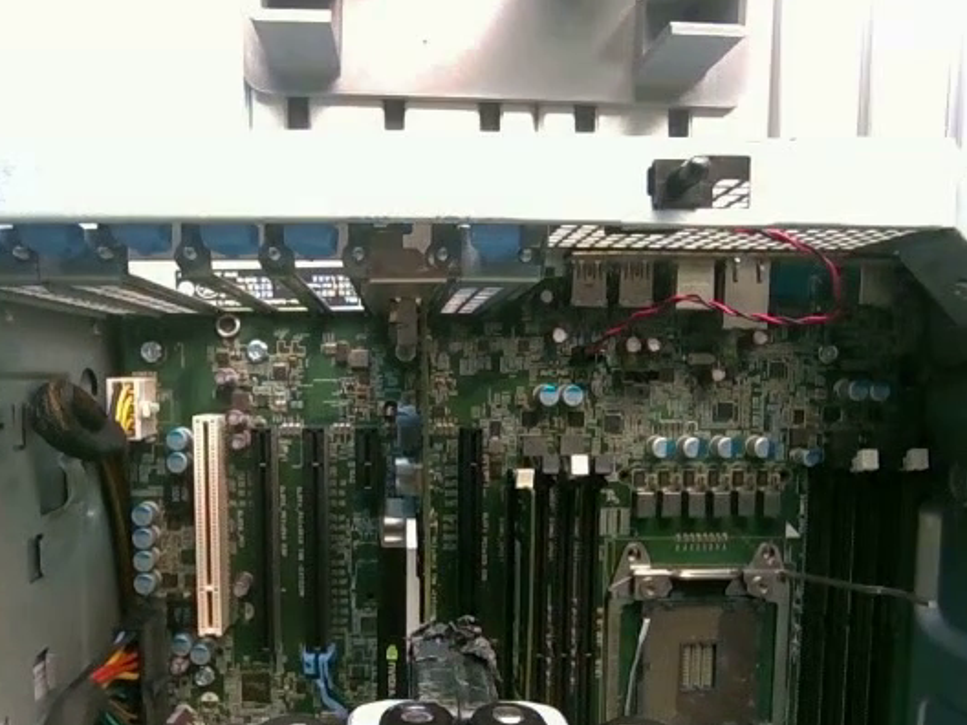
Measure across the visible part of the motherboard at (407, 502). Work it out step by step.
Physical size: about 27.5 cm
Edge pixels: (132, 496), (807, 511)
Size in pixels = sqrt((807 - 132)^2 + (511 - 496)^2) = 675 px
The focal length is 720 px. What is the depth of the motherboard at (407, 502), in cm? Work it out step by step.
Depth = focal length * physical size / size in pixels = 720 * 27.5 / 675 = 29.3 cm
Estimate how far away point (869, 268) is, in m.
0.262
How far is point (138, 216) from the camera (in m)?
0.134
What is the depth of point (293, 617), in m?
0.293
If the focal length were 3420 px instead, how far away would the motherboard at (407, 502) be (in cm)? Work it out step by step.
Depth = focal length * physical size / size in pixels = 3420 * 27.5 / 675 = 139.3 cm
